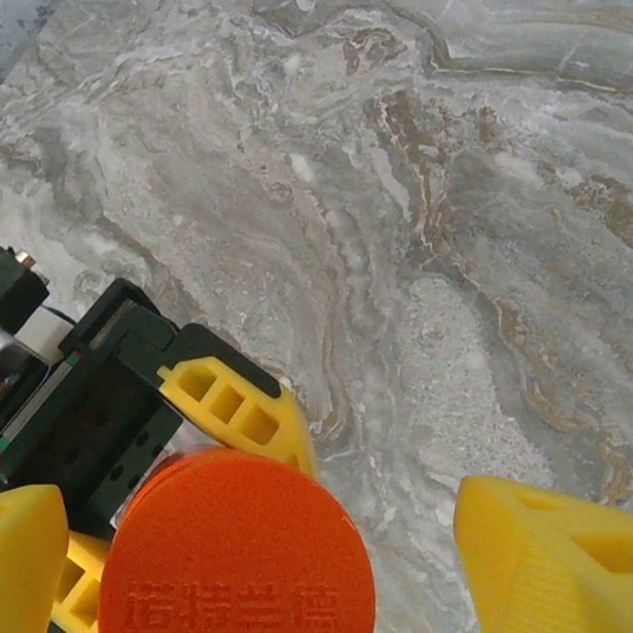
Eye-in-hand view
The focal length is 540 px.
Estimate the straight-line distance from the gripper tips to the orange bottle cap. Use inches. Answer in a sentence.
From the fingertips, the distance to the orange bottle cap comes to 0.4 inches.
